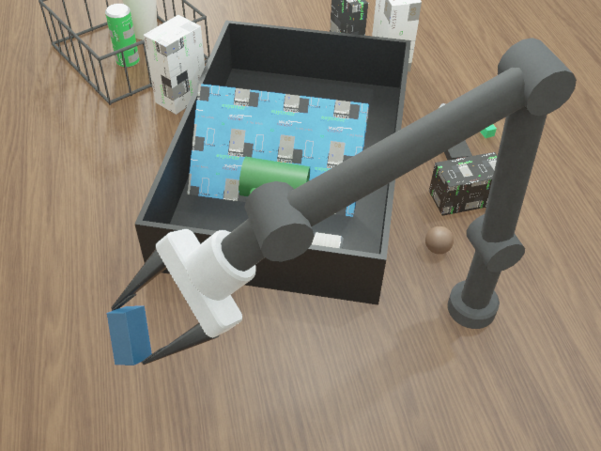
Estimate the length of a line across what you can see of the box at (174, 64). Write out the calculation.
Physical span ≈ 11.4 cm
Endpoints: (149, 69), (204, 59)
Span in pixels = √((204 - 149)² + (69 - 59)²) = 56 px
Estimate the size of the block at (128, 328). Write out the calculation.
Physical span ≈ 7.4 cm
Endpoints: (125, 306), (134, 365)
Span in pixels = √((134 - 125)² + (365 - 306)²) = 60 px
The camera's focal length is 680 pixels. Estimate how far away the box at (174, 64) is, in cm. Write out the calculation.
Depth = focal length · physical span / span in pixels = 680 · 11.4 / 56 = 138.4 cm
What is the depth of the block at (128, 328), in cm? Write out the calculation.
Depth = focal length · physical span / span in pixels = 680 · 7.4 / 60 = 83.9 cm
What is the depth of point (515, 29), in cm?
168.7
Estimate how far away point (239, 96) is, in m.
1.212
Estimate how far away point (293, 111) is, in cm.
120.4
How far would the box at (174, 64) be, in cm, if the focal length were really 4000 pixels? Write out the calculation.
Depth = focal length · physical span / span in pixels = 4000 · 11.4 / 56 = 814.3 cm
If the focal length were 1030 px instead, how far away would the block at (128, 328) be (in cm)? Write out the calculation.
Depth = focal length · physical span / span in pixels = 1030 · 7.4 / 60 = 127.0 cm
